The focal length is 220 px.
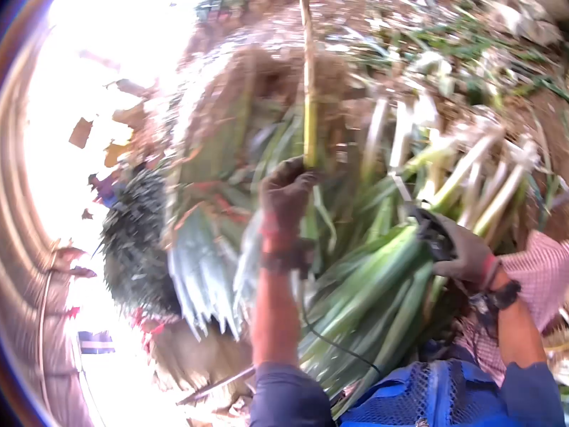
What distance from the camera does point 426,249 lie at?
1.144ft

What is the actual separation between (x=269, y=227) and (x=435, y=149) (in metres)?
0.431

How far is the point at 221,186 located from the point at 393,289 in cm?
47.3

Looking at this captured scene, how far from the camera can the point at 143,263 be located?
1.159 meters

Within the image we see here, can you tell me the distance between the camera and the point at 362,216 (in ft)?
1.666

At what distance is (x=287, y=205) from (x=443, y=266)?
282mm

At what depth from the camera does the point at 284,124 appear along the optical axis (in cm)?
52.7

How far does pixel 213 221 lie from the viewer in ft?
1.841

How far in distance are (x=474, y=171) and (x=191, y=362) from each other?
53.84 inches

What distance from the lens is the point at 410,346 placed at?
0.296 metres

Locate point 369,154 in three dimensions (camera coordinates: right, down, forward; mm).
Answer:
(227, -162, 544)

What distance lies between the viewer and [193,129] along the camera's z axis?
22.72 inches

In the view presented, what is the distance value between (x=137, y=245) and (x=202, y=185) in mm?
1017

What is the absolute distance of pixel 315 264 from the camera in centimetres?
49.3

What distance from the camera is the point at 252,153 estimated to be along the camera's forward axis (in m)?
0.559

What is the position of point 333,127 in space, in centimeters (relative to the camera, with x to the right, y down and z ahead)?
(14.3, -26.1, 61.1)

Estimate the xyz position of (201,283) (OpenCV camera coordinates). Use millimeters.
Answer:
(-270, 220, 637)
